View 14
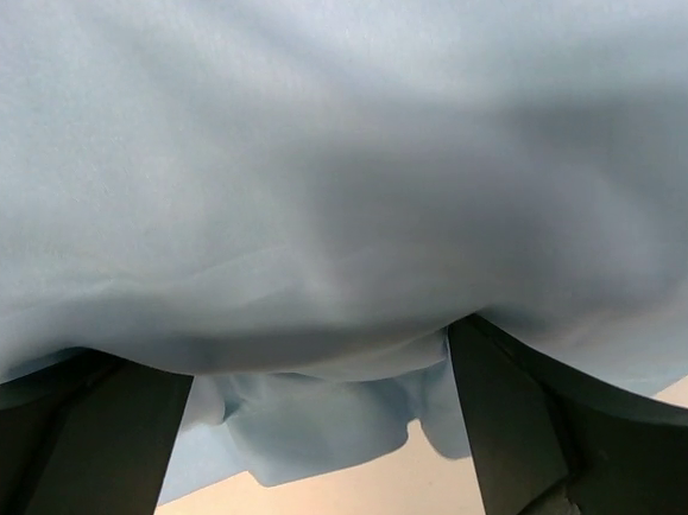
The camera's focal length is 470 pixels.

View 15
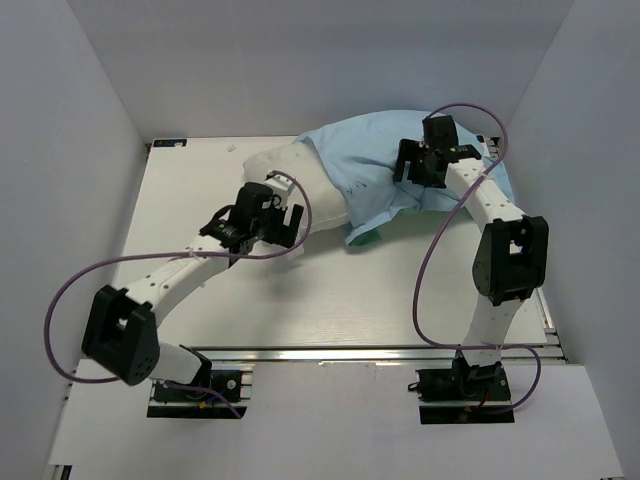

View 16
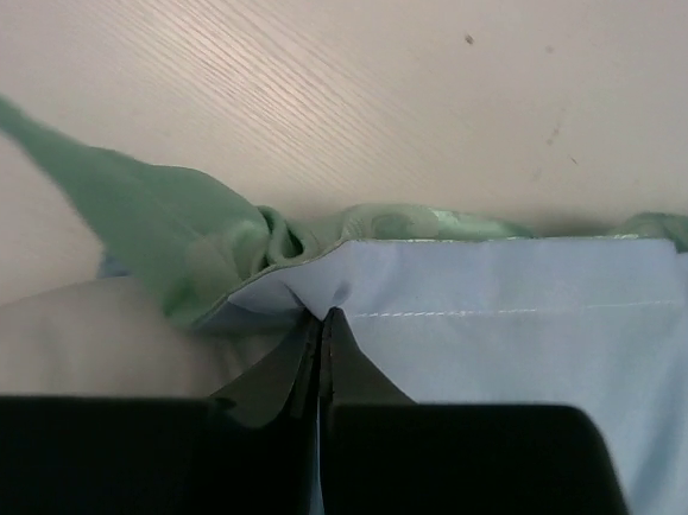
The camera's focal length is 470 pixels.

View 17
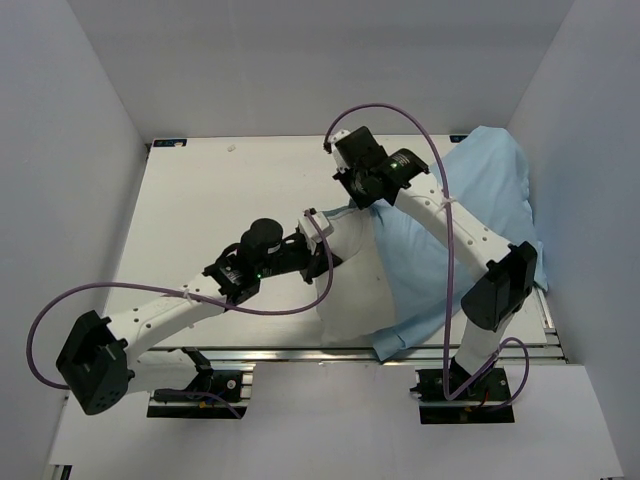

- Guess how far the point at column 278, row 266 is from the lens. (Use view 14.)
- 105 mm
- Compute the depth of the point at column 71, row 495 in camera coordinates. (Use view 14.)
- 79 mm
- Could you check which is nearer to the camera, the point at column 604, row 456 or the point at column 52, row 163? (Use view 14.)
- the point at column 604, row 456
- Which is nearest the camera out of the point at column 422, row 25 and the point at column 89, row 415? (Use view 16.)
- the point at column 89, row 415
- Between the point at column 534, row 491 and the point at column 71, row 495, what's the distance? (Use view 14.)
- 83 mm
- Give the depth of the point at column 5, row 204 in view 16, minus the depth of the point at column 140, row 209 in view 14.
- 209 mm
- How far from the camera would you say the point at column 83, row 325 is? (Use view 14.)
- 99 mm
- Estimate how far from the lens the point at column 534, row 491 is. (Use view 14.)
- 85 mm
